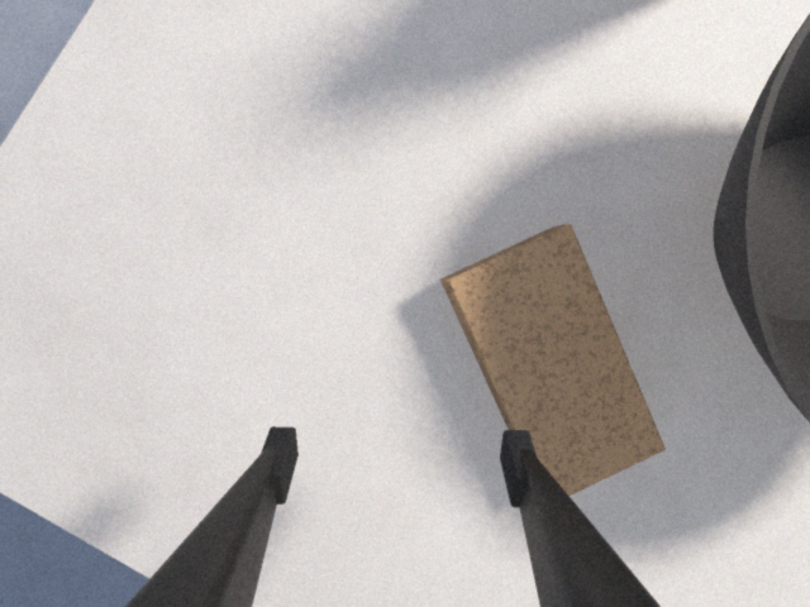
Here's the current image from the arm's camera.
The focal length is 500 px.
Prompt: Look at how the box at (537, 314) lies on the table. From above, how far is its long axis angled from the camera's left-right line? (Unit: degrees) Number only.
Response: 65

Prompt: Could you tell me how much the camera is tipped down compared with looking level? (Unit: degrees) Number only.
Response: 84

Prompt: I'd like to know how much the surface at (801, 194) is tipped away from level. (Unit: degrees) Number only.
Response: 0

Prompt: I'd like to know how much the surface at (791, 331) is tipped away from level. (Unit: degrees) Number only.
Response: 56

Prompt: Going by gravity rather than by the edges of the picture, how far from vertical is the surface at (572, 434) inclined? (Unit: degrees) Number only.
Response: 90

